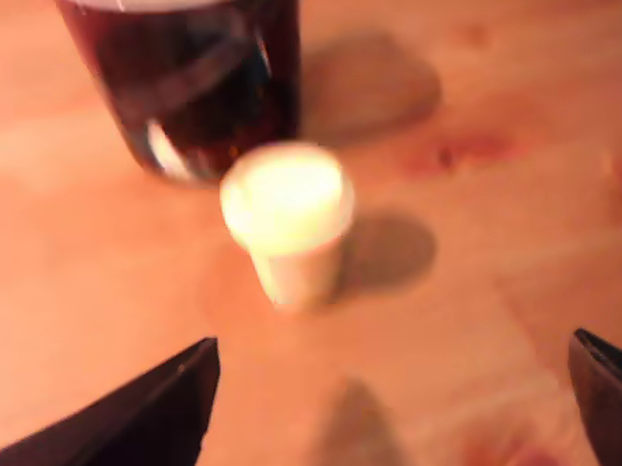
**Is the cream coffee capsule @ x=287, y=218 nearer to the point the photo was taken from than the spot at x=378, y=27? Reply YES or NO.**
YES

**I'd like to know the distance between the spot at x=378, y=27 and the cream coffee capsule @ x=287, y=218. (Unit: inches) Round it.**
roughly 7 in

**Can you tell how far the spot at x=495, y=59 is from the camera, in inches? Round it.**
Its depth is about 11 in.

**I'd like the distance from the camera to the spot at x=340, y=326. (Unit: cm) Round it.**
Looks like 19 cm.

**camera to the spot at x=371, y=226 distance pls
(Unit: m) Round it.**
Its depth is about 0.22 m.

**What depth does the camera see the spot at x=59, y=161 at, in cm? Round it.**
Roughly 25 cm.

